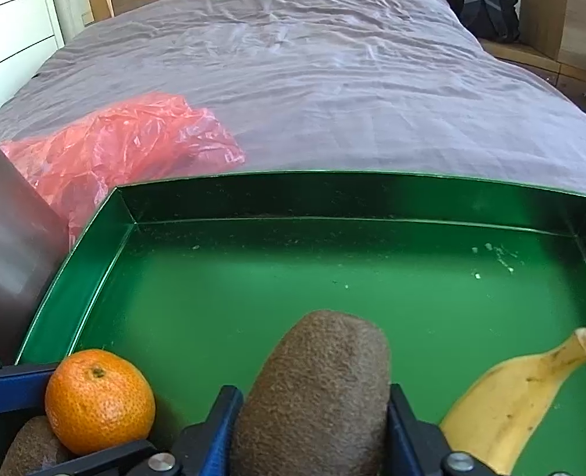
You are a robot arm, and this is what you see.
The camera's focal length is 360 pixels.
<question>For this image, determine the depth of the big bed located at x=321, y=62.
Options: 0.985 m | 0.451 m</question>
<answer>0.451 m</answer>
<question>More than 0.17 m between the camera and the spot at x=351, y=385?
Options: Yes | No</question>
<answer>No</answer>
<question>From the camera's point of view, which is nearer: the spot at x=371, y=367 or the spot at x=583, y=277?
Options: the spot at x=371, y=367 | the spot at x=583, y=277</question>
<answer>the spot at x=371, y=367</answer>
<question>Quick one: depth of the spot at x=64, y=213?
Options: 0.212 m | 0.100 m | 0.448 m | 0.947 m</question>
<answer>0.212 m</answer>
<question>What's the depth to the spot at x=311, y=211?
Options: 0.198 m | 0.042 m | 0.020 m | 0.091 m</question>
<answer>0.198 m</answer>
